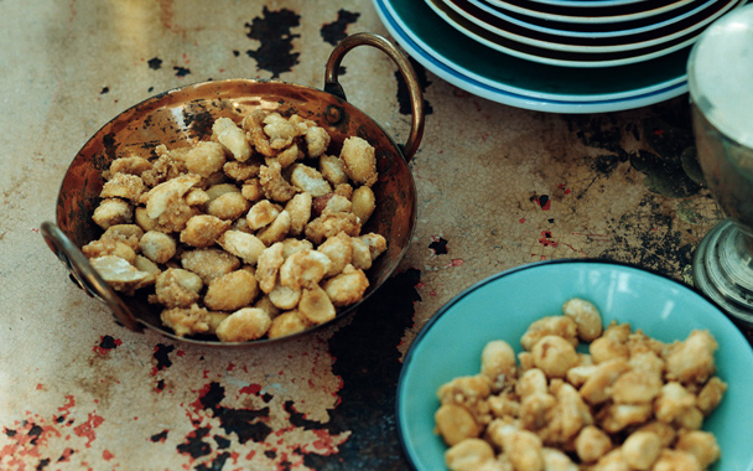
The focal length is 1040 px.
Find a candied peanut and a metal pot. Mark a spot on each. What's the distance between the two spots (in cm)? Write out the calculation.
Candied peanut: pixel (167, 193), depth ≈ 38.3 cm
Metal pot: pixel (195, 123), depth ≈ 42.8 cm
Offset in the image plane ≈ 3.1 cm
Depth offset = 42.8 - 38.3 = 4.5 cm
Straight-line distance = √(offset in the image plane² + depth offset²) = √(3.1² + 4.5²) = 5.5 cm
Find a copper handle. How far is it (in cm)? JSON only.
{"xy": [404, 71], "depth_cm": 39.3}
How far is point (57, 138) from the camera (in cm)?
45.0
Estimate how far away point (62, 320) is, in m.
0.39
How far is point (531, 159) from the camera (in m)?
0.44
